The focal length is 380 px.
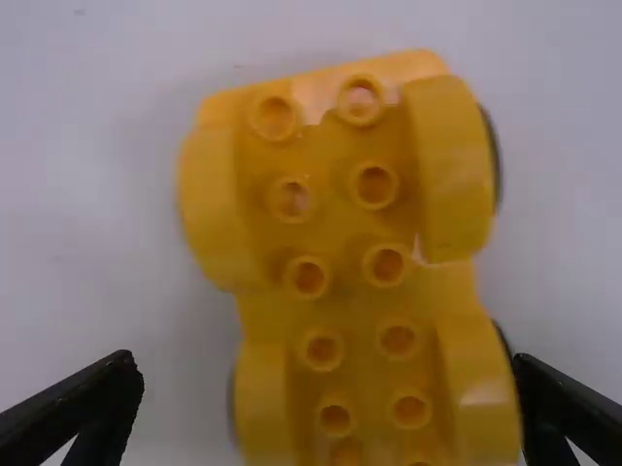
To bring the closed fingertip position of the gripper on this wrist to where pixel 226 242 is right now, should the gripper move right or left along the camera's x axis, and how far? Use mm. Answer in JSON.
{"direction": "left", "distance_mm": 17}

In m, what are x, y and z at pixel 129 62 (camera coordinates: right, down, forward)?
(-0.048, -0.044, 0.094)

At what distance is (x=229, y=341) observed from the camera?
106 millimetres

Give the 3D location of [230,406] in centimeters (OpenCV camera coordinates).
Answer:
(-2.6, 4.9, 11.0)

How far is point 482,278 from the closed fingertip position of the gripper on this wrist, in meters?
0.05

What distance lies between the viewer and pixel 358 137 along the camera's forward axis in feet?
0.23

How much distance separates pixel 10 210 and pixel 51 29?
0.05m

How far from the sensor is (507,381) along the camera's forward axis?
70 millimetres

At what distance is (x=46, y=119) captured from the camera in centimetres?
9.9

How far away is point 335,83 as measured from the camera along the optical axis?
0.07m

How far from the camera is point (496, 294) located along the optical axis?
0.324 feet

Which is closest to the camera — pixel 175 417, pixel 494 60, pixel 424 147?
pixel 424 147

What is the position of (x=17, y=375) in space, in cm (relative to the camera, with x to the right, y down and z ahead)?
(-9.1, 4.2, 11.3)

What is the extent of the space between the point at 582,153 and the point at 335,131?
0.06 meters

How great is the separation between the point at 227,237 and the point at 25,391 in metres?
0.10

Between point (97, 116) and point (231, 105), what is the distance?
0.05 metres

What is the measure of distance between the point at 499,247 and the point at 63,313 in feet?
0.40

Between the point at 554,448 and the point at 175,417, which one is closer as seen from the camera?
the point at 554,448

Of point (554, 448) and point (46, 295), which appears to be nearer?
point (554, 448)

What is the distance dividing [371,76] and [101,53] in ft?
0.23

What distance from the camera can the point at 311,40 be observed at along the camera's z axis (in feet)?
0.30

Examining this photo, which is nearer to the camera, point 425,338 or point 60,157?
point 425,338

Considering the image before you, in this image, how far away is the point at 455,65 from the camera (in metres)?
0.09

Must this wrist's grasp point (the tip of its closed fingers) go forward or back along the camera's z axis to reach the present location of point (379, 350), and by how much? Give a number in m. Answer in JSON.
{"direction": "back", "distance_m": 0.019}

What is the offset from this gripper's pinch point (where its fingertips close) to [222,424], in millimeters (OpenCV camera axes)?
(-29, 21, 16)

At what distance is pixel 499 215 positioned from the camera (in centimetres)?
9.5

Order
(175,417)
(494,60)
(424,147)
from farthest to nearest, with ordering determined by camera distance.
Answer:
(175,417), (494,60), (424,147)
